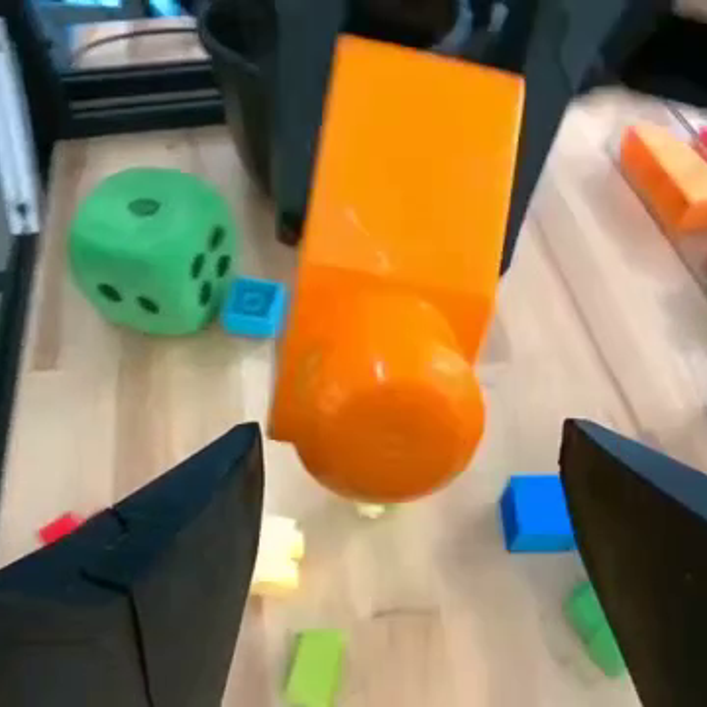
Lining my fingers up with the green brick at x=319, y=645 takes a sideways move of 0.033 m left.
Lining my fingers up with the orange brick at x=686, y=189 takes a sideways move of 0.223 m right.
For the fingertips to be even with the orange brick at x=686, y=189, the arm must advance 0.386 m.
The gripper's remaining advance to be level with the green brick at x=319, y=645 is 0.127 m.
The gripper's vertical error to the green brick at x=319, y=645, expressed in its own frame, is 0.171 m down.
